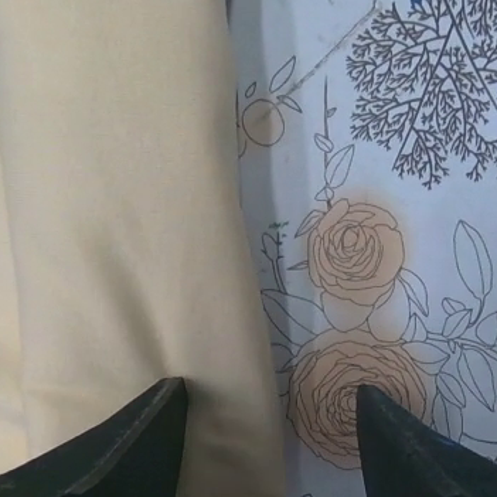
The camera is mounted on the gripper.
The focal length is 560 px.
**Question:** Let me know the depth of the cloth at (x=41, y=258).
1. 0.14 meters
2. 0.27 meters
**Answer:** 1.

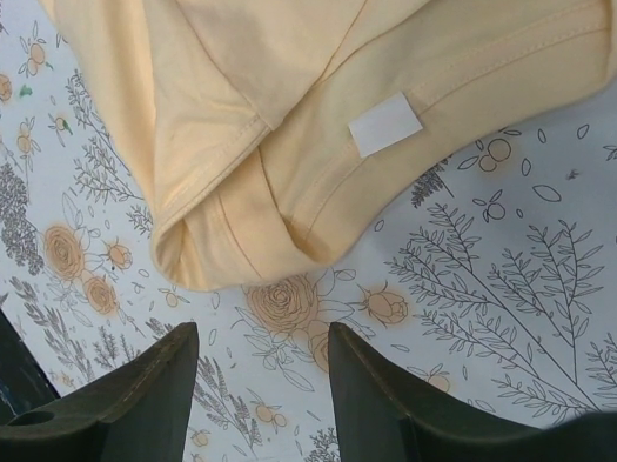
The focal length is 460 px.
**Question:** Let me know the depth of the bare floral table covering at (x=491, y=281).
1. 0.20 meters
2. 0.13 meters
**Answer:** 1.

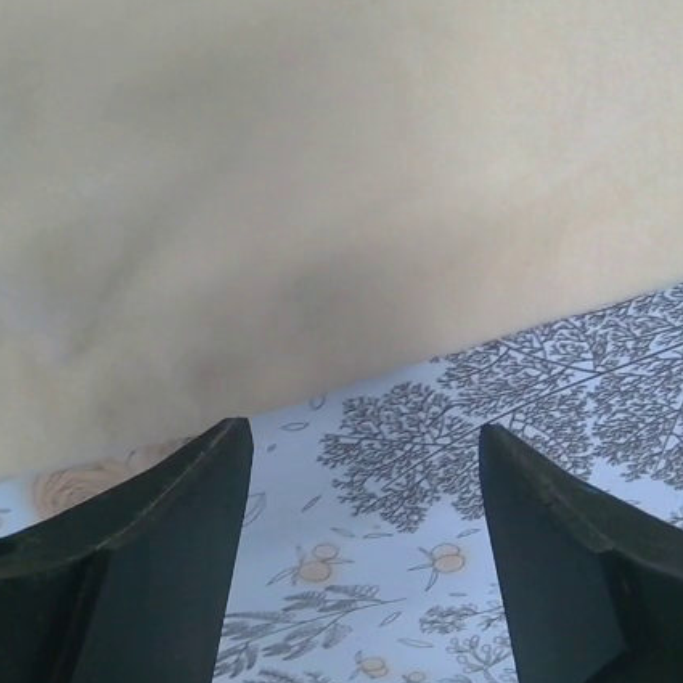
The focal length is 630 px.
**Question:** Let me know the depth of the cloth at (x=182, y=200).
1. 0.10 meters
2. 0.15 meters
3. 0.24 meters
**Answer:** 2.

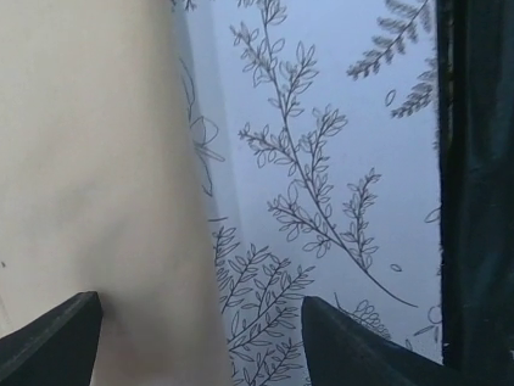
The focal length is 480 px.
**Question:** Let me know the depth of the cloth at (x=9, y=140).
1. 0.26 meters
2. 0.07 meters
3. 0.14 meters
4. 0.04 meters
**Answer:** 3.

